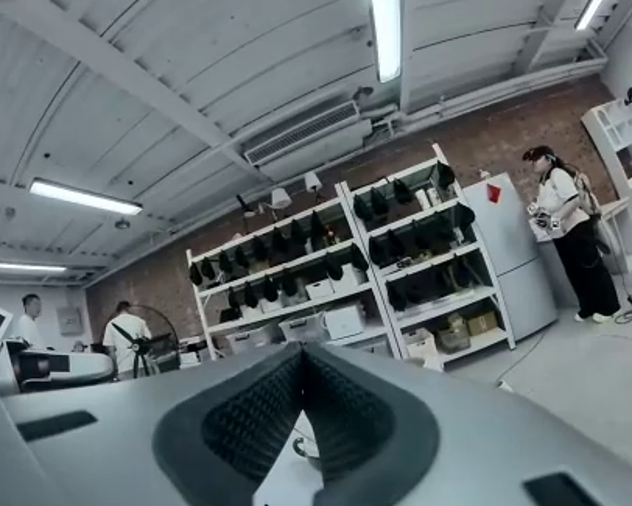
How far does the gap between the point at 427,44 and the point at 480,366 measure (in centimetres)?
309.1

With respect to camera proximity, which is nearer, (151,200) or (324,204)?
(324,204)

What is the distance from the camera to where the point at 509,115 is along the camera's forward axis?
2.32 m

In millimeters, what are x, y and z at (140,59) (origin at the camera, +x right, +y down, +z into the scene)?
(-1260, -1369, 1112)

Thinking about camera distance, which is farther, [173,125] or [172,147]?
[172,147]

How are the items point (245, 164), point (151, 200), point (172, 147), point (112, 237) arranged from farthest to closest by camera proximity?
1. point (112, 237)
2. point (151, 200)
3. point (245, 164)
4. point (172, 147)

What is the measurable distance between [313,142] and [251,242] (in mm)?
1315

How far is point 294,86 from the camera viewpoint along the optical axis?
194.7cm

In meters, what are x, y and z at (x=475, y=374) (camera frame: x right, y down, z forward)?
(1.364, 1.061, 1.730)

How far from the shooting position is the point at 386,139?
2.64 m

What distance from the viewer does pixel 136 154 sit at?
6.652ft

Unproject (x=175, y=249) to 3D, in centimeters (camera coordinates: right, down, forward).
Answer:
(-249.5, -2.0, 379.4)

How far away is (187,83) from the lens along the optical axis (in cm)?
149.6

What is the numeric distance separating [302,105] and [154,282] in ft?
13.15

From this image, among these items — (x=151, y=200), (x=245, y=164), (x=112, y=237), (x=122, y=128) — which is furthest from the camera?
(x=112, y=237)

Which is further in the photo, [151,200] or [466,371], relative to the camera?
[151,200]

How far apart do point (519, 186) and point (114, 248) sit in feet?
22.45

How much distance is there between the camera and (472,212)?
183.8 cm

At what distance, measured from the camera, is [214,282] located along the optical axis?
2828mm

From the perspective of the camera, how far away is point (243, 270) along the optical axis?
267.4 cm

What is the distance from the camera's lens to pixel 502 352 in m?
1.83

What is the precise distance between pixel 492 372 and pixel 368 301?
1433 millimetres

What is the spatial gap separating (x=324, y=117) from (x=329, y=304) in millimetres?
2021
